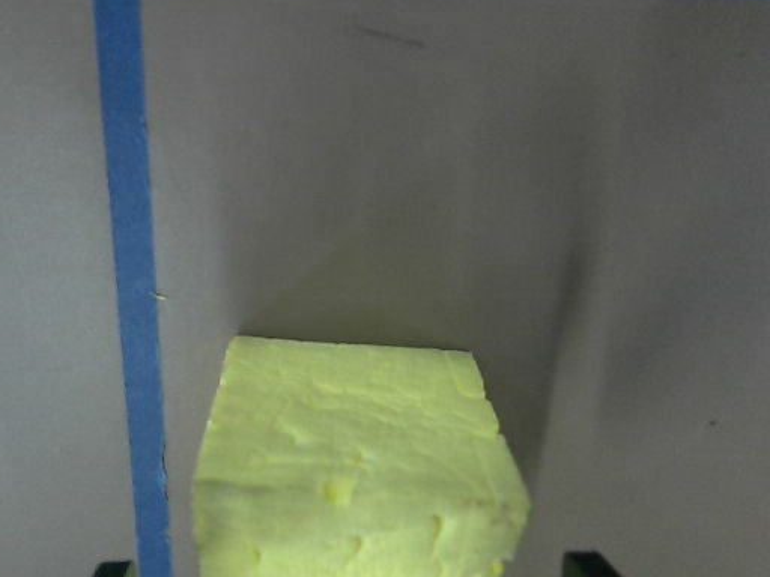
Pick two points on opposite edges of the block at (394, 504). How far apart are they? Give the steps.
True size: about 6.1 cm
Edges: (193, 504), (530, 504)
Apparent size = 530 - 193 = 337 px
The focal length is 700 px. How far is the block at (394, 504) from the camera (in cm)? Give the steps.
Distance = focal length * true size / apparent size = 700 * 6.1 / 337 = 12.7 cm
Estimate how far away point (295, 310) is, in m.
0.174
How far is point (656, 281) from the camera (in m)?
0.169
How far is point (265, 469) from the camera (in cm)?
13.0
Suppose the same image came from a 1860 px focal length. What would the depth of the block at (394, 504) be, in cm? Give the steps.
Distance = focal length * true size / apparent size = 1860 * 6.1 / 337 = 33.7 cm
